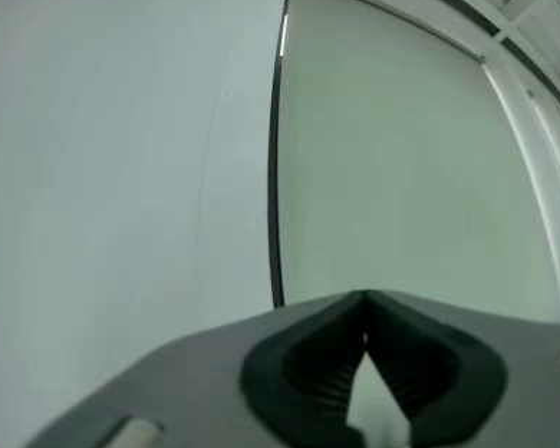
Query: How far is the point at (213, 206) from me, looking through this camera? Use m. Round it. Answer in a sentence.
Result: Looking through the camera, the point at (213, 206) is about 0.33 m away.
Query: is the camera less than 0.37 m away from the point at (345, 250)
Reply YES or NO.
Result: NO.
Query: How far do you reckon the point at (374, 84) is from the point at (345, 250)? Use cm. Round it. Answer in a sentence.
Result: A straight line from the point at (374, 84) to the point at (345, 250) would be 61 cm long.
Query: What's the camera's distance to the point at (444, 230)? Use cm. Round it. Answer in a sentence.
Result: The point at (444, 230) appears at a camera distance of 54 cm.
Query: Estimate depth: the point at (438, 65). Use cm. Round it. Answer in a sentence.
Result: From the viewpoint of this photo, the point at (438, 65) is 77 cm away.
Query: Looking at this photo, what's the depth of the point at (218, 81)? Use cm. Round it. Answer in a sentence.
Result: The camera sees the point at (218, 81) at a depth of 38 cm.
